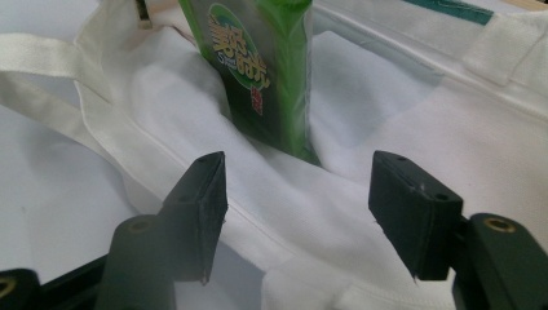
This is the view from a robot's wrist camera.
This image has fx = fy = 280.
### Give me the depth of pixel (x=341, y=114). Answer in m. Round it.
Approximately 0.19 m.

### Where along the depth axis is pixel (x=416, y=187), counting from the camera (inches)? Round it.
3 in, roughly.

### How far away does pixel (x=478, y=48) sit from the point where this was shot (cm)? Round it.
About 15 cm.

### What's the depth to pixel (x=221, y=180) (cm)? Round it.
Roughly 9 cm from the viewpoint.

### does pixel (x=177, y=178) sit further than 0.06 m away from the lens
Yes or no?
yes

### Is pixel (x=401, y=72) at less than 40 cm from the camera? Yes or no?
yes

